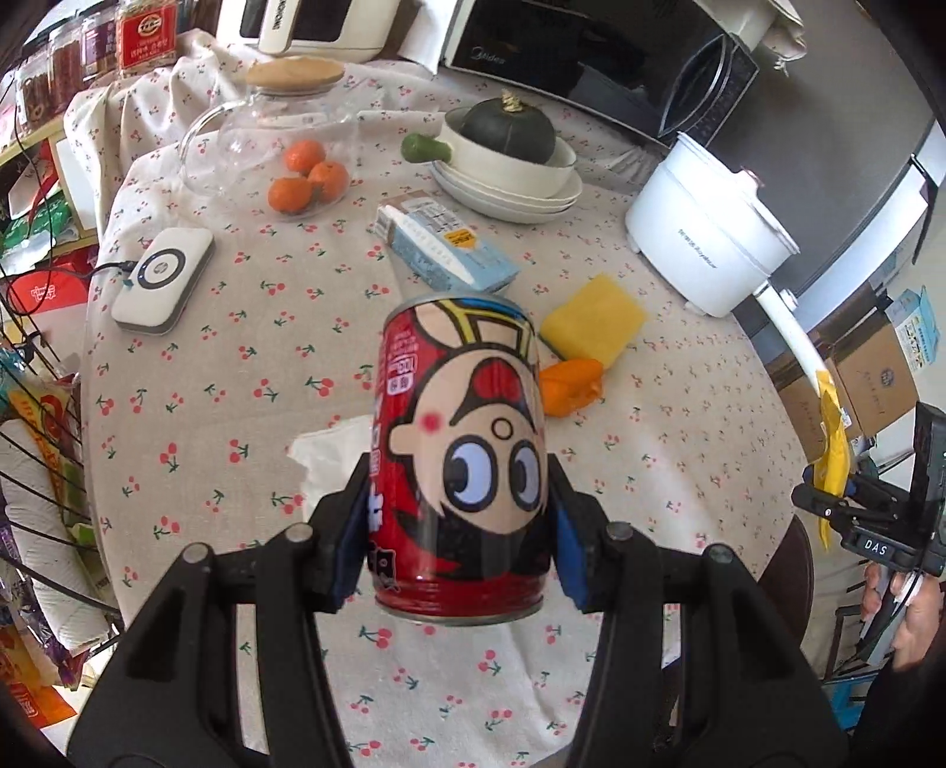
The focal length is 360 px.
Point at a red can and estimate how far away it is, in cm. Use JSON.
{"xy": [458, 521], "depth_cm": 7.8}
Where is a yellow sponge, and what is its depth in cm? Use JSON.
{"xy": [599, 318], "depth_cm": 27.6}
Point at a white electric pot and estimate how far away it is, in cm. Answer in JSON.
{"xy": [697, 220], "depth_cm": 33.3}
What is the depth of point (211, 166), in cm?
27.1
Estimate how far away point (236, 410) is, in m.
0.18
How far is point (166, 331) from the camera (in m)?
0.18
